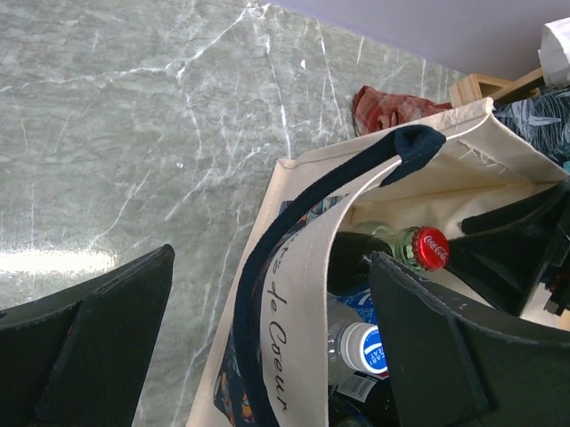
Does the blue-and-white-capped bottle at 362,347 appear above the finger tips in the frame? No.
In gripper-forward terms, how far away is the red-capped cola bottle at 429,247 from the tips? Approximately 38 millimeters.
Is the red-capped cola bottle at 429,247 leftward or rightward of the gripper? Right, no doubt.
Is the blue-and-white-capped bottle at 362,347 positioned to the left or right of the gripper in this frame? The answer is right.
